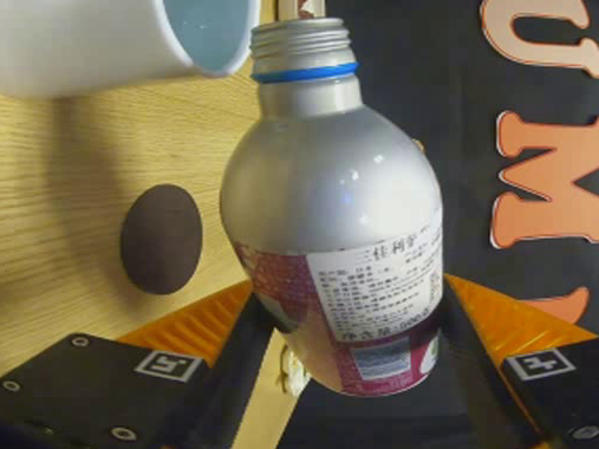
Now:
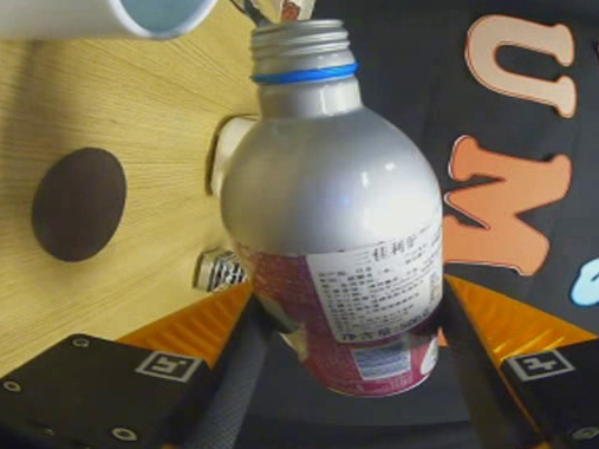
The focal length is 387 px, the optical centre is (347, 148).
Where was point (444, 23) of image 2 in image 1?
[454, 4]
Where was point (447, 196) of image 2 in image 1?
[501, 175]
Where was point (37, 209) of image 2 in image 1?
[124, 251]
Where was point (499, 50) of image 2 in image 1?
[515, 22]
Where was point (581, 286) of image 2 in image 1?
out of view
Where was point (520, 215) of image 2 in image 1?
[578, 182]
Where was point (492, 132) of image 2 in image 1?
[530, 104]
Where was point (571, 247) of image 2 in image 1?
out of view
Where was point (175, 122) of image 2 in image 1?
[230, 148]
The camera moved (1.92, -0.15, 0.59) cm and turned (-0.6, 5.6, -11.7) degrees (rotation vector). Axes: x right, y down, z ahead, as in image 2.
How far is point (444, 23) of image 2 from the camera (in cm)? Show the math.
In image 1: (454, 4)
Lens distortion: too large to triangulate
Estimated depth: about 85.0 cm
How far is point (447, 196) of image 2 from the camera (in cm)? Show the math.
In image 1: (501, 175)
Lens distortion: too large to triangulate
Estimated depth: about 83.3 cm
